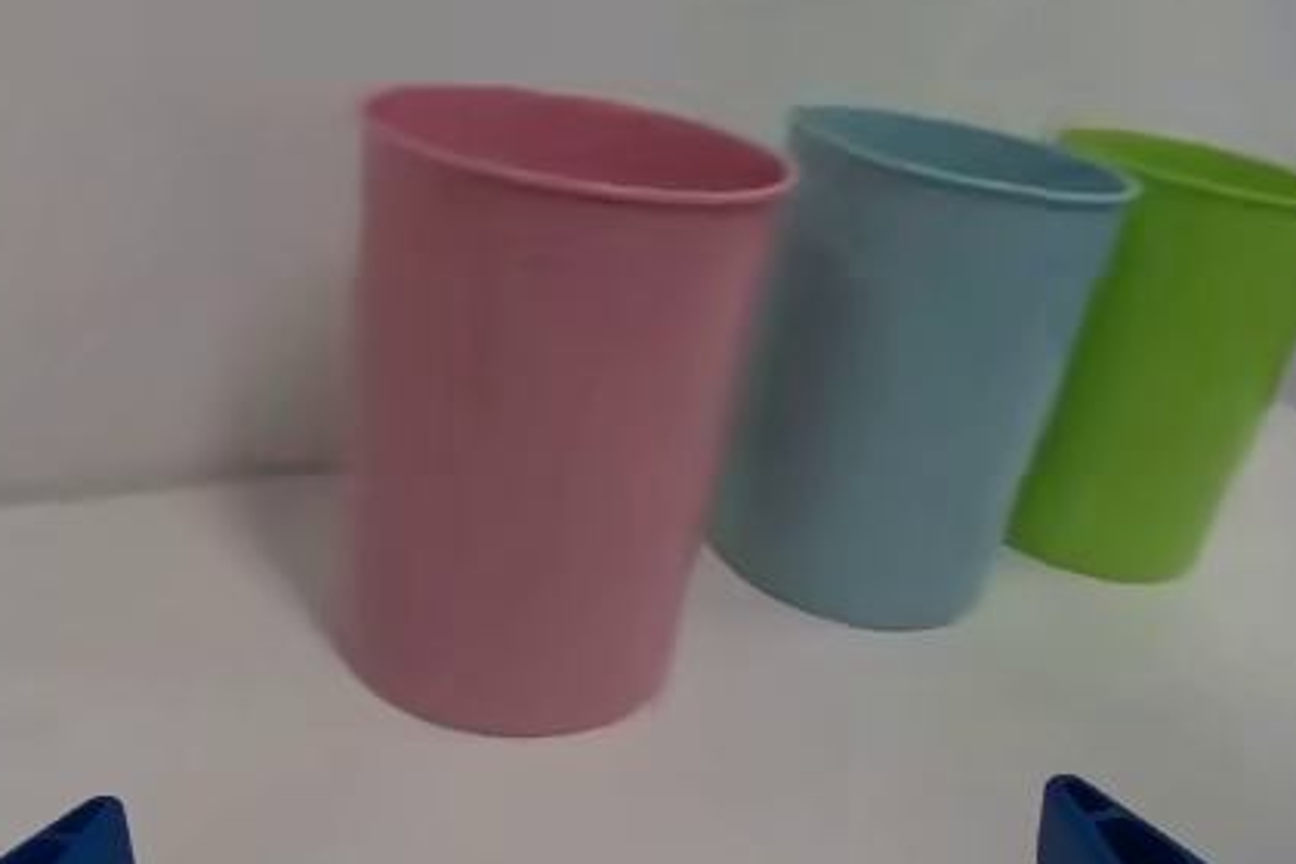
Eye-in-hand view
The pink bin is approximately 134 mm in width.
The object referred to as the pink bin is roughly 264 mm long.
